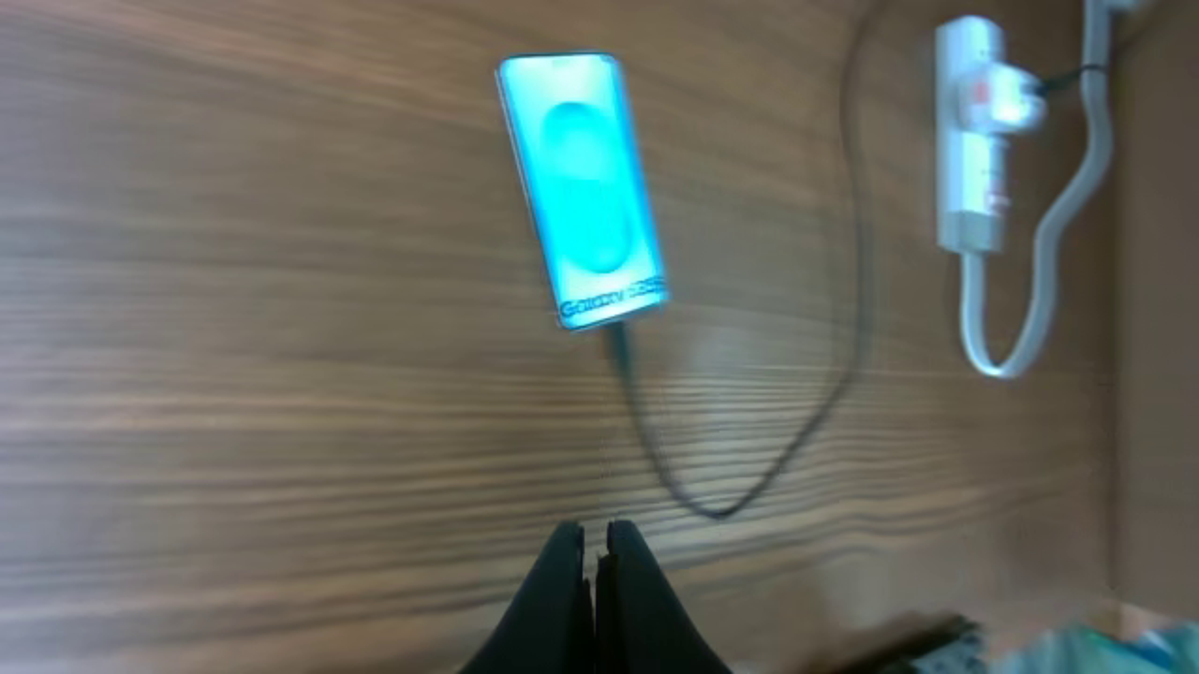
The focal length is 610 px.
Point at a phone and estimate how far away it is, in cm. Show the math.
Position in the image: (568, 113)
Endpoints: (554, 55), (616, 319)
Size in the image = √((616 − 554)² + (319 − 55)²) = 271 px
Real size ≈ 14.5 cm
Distance from the camera = focal length × real size / size in the image = 610 × 14.5 / 271 = 32.6 cm
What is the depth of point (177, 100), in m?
0.238
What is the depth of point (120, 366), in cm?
22.7
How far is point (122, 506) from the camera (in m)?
0.227
